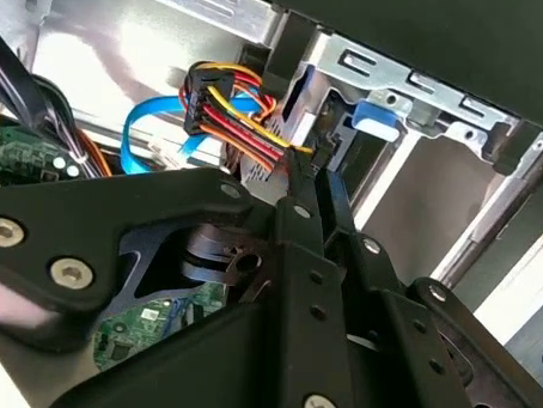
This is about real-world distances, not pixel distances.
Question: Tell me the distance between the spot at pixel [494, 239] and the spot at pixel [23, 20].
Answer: 23.8 cm

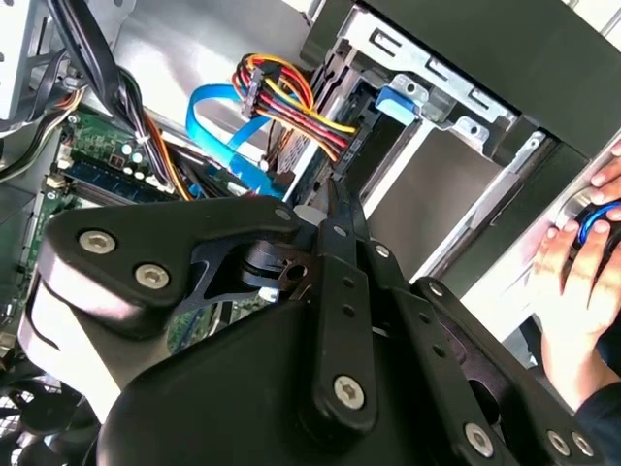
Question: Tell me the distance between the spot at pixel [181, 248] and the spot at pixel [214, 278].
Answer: 2.9 cm

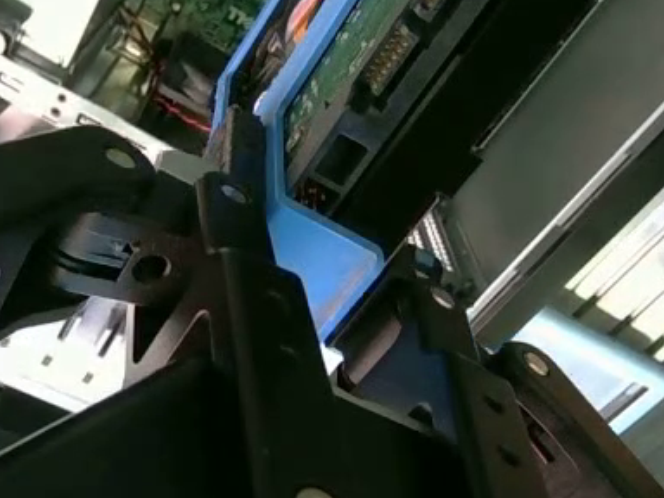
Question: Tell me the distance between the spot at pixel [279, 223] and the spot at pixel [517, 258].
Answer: 24.7 cm

